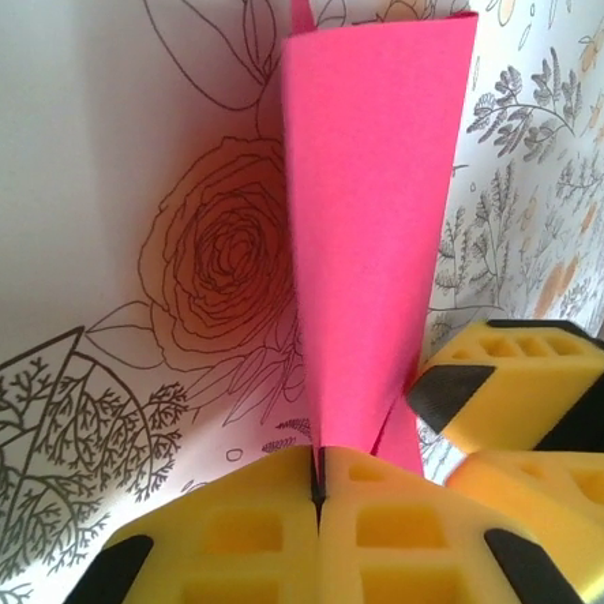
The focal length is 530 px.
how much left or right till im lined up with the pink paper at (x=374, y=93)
0.010 m to the right

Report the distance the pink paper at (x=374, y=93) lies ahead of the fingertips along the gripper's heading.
0.031 m

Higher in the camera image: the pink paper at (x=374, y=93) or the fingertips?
The pink paper at (x=374, y=93)

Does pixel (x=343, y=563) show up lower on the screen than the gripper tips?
Yes

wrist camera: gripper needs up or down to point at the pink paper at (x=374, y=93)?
Up

